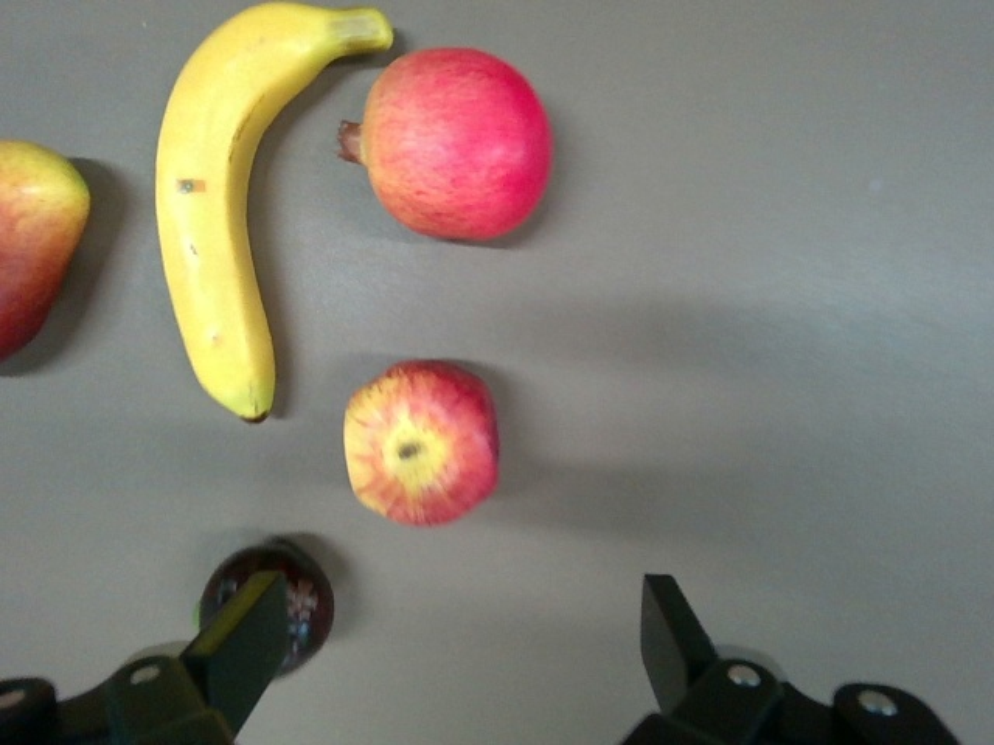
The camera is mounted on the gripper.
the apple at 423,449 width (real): 0.06 meters
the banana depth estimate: 0.25 meters
